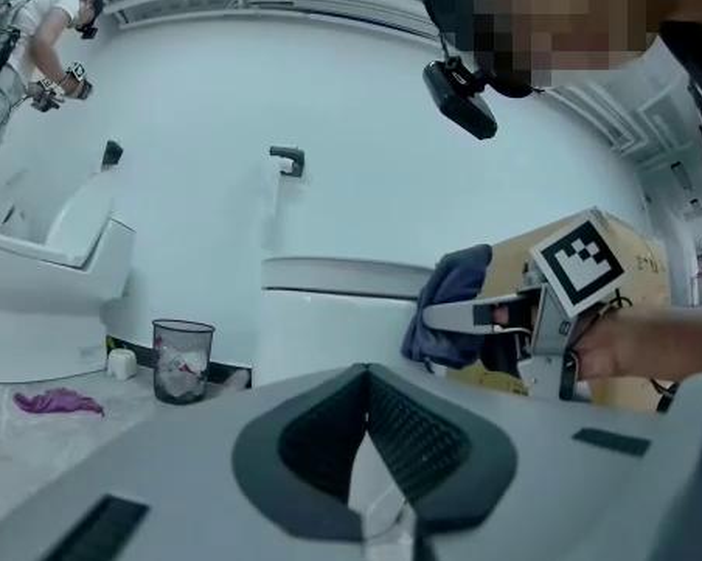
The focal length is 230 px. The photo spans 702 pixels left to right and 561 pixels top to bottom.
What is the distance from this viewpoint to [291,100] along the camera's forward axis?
3.595ft

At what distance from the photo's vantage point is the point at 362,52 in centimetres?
120.9

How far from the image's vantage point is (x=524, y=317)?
182 mm

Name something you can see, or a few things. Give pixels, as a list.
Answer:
- wire bin [184,359]
- person [19,50]

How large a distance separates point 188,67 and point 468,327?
2.034 m

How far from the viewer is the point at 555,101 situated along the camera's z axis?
154.6 centimetres

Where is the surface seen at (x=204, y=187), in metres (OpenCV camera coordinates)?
(-0.726, -0.439, 0.991)

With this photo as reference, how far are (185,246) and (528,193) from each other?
6.815 ft

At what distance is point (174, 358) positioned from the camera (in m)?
0.691

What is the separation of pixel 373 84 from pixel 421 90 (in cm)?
34.6

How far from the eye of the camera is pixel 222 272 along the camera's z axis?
3.221ft

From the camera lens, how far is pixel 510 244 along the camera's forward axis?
2.060 feet

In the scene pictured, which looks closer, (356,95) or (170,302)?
(170,302)

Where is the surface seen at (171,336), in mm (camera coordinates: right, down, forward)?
(-592, 199, 677)

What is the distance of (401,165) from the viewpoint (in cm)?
116.0

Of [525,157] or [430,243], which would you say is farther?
[525,157]

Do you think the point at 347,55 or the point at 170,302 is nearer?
the point at 170,302

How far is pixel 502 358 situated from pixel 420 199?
1087mm
